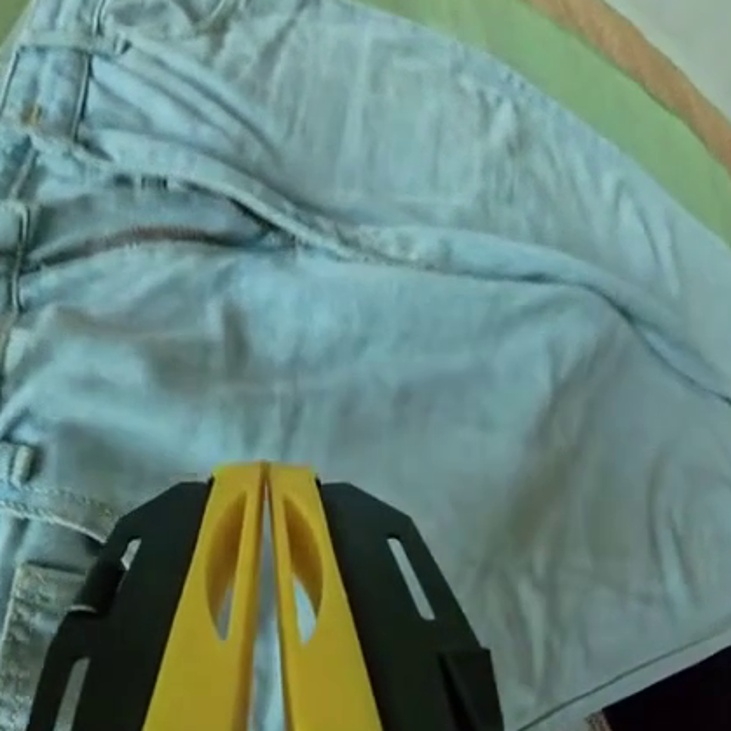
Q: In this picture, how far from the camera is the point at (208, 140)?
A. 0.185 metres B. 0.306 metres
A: B.
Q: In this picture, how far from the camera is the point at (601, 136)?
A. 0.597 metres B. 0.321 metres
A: A.
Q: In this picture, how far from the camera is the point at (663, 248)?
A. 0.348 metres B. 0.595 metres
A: B.
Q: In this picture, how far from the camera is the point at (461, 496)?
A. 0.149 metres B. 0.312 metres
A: B.
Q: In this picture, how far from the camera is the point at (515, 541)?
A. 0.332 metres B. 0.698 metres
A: A.
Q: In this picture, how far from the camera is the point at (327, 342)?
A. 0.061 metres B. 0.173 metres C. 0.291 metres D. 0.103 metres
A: C.
